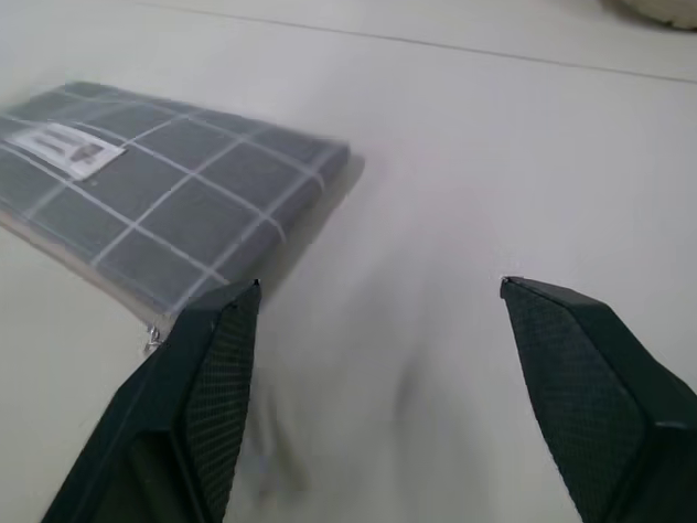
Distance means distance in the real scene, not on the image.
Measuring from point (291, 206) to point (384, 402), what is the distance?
89mm

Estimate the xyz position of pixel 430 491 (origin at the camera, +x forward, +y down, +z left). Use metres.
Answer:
(0.121, 0.064, -0.023)

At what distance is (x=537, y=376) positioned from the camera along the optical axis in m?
0.086

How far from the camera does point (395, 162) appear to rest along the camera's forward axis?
21.8cm

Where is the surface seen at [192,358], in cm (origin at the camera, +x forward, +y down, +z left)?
(6.4, 1.4, 2.3)

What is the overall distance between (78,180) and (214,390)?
0.577ft

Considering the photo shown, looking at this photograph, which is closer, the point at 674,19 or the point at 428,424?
the point at 428,424

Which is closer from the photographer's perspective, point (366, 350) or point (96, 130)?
point (366, 350)

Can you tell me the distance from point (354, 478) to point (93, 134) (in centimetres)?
20.9

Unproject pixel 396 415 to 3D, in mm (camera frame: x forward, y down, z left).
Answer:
(137, 48, -15)

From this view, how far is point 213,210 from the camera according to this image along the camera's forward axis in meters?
0.179

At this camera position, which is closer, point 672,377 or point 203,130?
point 672,377

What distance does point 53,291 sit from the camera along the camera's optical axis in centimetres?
18.5

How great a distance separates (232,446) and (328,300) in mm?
97

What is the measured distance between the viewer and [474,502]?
0.116 m

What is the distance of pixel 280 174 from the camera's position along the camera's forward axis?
0.643ft

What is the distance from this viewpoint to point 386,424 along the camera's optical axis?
0.135 metres

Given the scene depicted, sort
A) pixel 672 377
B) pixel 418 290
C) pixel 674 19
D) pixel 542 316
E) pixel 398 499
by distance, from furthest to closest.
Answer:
pixel 674 19
pixel 418 290
pixel 398 499
pixel 542 316
pixel 672 377

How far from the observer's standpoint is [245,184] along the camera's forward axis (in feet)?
0.625

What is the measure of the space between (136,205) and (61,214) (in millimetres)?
33

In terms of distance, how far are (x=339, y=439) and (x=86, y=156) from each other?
18.0cm

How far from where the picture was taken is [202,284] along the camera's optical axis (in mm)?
154

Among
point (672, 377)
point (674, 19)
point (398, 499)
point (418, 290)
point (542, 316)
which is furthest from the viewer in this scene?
point (674, 19)
